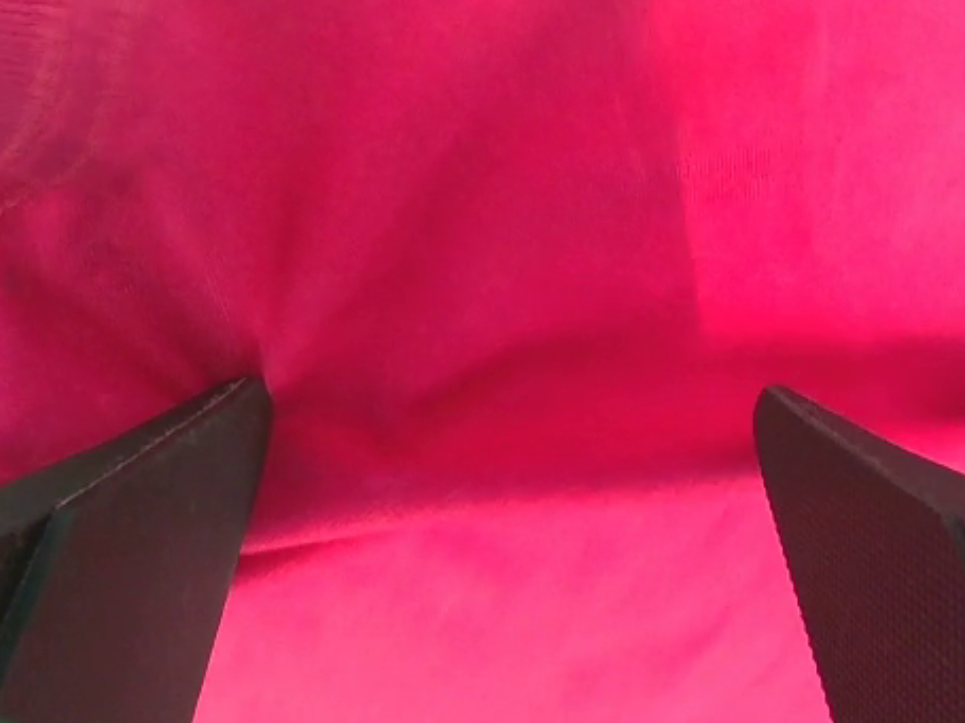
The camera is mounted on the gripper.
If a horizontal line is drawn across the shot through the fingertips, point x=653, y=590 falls below it.
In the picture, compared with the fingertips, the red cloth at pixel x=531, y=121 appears higher.
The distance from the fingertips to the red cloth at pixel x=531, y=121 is 0.049 meters.
